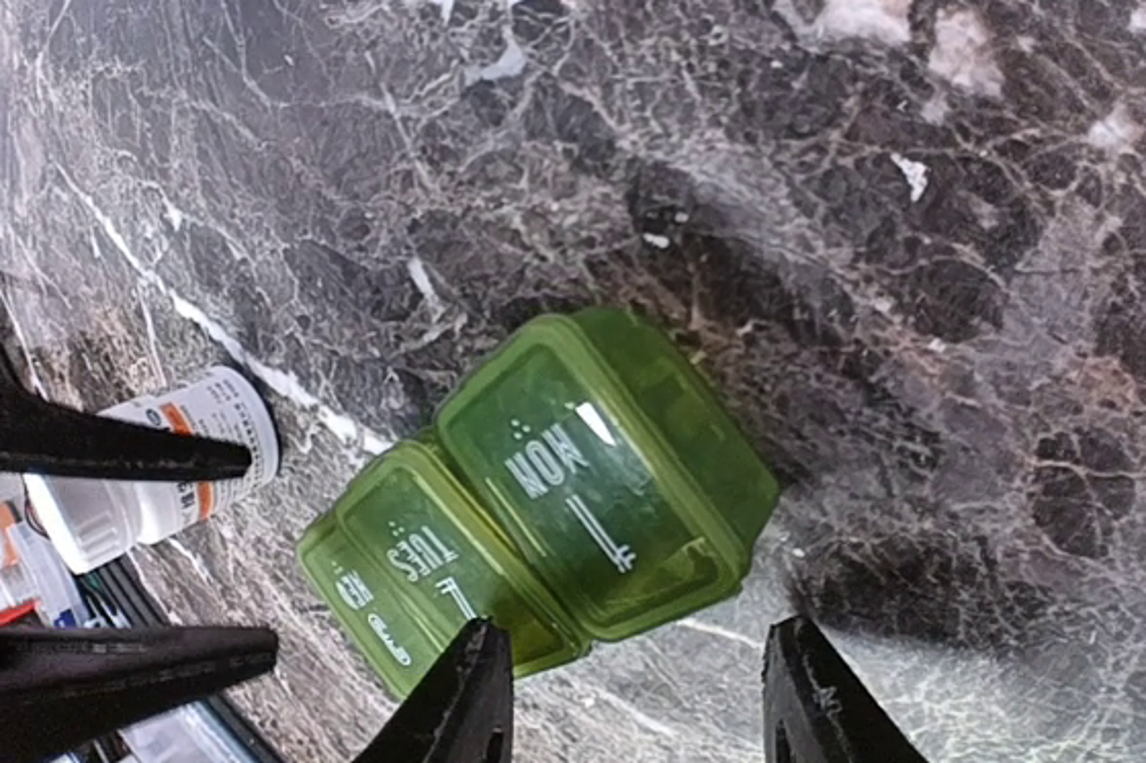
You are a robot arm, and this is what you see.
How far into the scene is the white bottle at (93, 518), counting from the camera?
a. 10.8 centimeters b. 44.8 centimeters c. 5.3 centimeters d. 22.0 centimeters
a
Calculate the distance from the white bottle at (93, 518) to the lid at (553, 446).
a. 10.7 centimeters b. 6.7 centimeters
a
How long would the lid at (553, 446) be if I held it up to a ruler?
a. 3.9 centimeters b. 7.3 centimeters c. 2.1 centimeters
a
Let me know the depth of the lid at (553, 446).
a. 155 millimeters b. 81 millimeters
b
